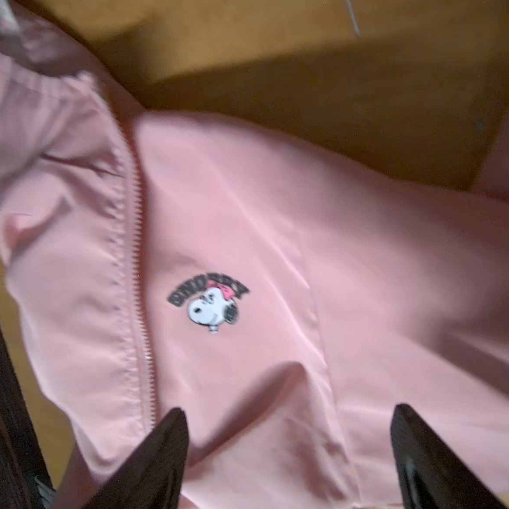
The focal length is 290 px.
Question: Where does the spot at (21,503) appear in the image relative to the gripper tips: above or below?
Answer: below

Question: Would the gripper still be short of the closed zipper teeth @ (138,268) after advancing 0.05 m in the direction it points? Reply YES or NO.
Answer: YES

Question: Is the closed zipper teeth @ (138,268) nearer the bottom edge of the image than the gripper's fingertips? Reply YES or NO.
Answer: NO

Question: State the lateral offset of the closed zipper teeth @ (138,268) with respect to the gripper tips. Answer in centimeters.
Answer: left: 9.4 cm

